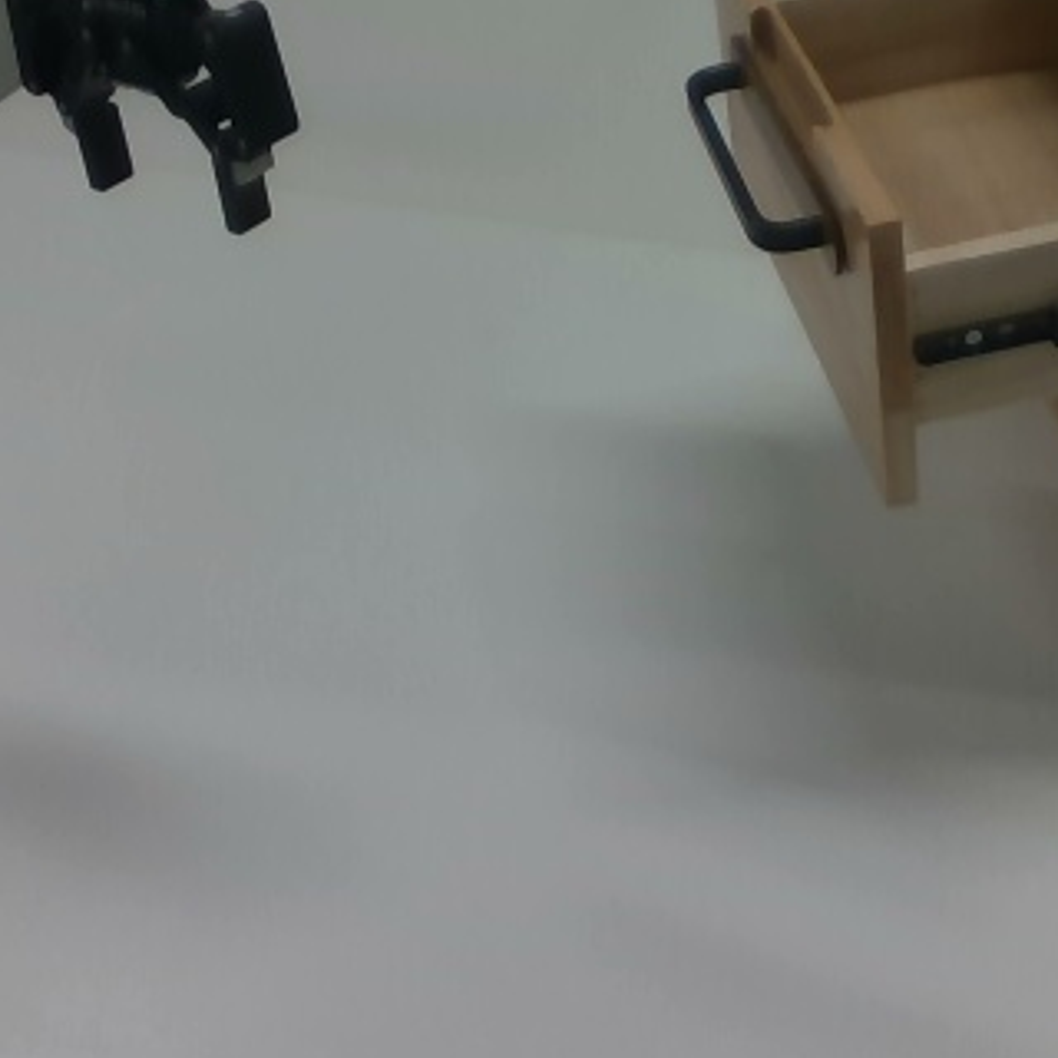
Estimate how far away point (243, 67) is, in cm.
82.6
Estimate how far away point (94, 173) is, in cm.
92.4
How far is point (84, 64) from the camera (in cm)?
87.5
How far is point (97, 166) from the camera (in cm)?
92.5
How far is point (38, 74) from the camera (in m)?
0.910
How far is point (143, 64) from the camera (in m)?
0.847
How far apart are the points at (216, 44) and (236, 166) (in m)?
0.062
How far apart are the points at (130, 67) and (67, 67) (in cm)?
4.8
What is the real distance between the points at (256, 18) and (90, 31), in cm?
8.1
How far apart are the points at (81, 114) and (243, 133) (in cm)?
11.7
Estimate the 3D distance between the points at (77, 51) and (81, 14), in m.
0.016
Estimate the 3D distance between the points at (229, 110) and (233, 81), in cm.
1.6
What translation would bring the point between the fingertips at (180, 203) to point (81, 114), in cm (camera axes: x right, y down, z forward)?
-4.6, -4.1, 0.2
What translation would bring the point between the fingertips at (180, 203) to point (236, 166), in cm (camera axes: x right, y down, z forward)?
3.4, -1.2, -5.2
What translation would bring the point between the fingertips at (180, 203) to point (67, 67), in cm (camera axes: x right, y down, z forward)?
-4.4, -5.8, -2.7
